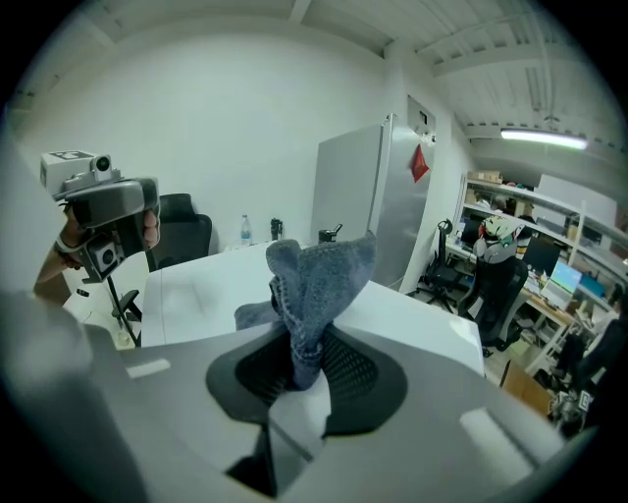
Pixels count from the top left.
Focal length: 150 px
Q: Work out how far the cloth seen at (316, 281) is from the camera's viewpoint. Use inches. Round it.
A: The cloth seen at (316, 281) sits about 4 in away.
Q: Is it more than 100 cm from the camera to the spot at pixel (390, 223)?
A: no
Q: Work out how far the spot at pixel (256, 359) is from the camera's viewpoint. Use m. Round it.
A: That's 0.06 m.
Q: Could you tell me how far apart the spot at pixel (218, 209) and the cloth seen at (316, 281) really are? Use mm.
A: It's about 1073 mm.
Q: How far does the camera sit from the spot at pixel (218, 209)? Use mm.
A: Maybe 898 mm.
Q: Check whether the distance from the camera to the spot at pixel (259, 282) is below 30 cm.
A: yes
